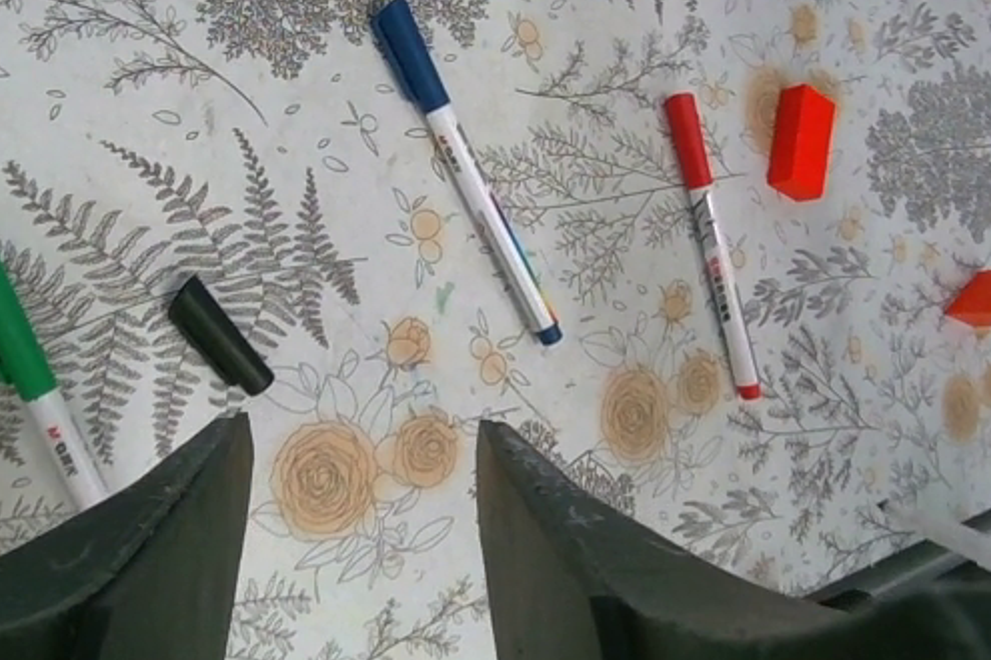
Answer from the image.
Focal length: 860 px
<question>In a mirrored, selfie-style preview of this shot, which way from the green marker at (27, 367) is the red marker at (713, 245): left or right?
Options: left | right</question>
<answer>left</answer>
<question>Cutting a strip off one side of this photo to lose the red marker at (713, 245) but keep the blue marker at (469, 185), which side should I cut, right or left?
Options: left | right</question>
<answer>right</answer>
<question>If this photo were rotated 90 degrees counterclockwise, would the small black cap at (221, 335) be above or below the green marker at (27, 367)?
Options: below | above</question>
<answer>above</answer>
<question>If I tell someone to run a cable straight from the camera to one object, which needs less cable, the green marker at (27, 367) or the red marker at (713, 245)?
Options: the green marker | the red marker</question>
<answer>the green marker</answer>
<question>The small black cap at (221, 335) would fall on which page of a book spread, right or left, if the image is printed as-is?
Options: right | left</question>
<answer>left</answer>
